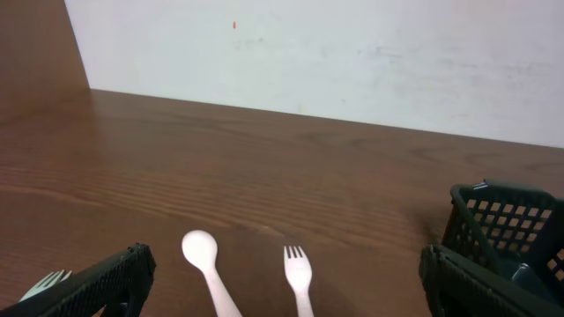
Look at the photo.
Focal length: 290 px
> Along the approach axis only, how far from the fingertips to the black basket at (x=504, y=232)?
Options: 0.102 m | 0.159 m
0.159 m
> How far to go forward till I'm level with the spoon at (x=198, y=241)?
Options: 0.158 m | 0.296 m | 0.085 m
0.158 m
> Work out how far left or right the black basket at (x=504, y=232) is from the claw.
Options: right: 0.227 m | left: 0.227 m
right: 0.227 m
> Is the gripper to the left of the spoon at (x=198, y=241) in the image?
Options: Yes | No
No
